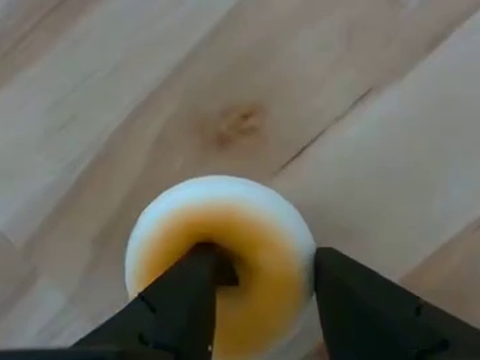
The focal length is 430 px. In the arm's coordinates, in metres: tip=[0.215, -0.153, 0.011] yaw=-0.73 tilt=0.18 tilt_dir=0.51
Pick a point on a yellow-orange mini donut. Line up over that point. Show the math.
Yellow-orange mini donut: at (222, 210)
Spot straight below the gripper: (271, 263)
Offset right in the image: about -0.012 m
Offset up in the image: about 0.015 m
Image right, in the arm's axes = (cos(yaw), sin(yaw)) = (cos(-0.73), sin(-0.73)) = (0.745, -0.667)
Image up, in the arm's axes = (-sin(yaw), cos(yaw)) = (0.667, 0.745)
Move = offset right * image right + offset up * image up = -0.012 * (0.745, -0.667) + 0.015 * (0.667, 0.745) = (0.001, 0.019) m
Target = tip + move = (0.215, -0.153) + (0.001, 0.019) = (0.216, -0.134) m
Distance to move = sqrt(0.001^2 + 0.019^2) = 0.019 m
Lined up to begin with (within 0.02 m)? 0.019 < 0.02, so yes
